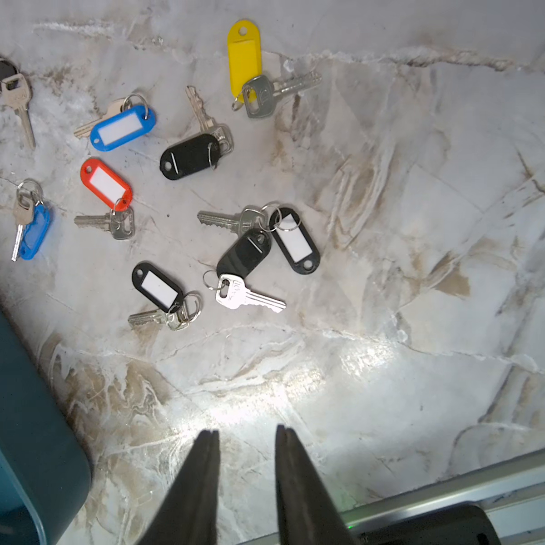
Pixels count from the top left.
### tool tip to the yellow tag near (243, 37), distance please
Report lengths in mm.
Around 228 mm

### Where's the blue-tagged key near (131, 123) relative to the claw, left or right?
Left

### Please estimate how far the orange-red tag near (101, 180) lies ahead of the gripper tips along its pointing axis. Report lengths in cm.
Around 17.8 cm

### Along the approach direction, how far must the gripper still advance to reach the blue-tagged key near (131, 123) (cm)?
Around 18.0 cm

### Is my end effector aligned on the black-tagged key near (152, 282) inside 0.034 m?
Nope

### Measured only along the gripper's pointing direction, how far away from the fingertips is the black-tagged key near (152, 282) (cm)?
Around 14.7 cm

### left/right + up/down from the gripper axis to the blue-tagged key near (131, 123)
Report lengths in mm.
86 mm to the left; 78 mm up

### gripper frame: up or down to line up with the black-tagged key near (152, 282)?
Down

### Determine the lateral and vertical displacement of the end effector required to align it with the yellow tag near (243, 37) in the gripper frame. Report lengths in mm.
5 mm to the left; 128 mm up

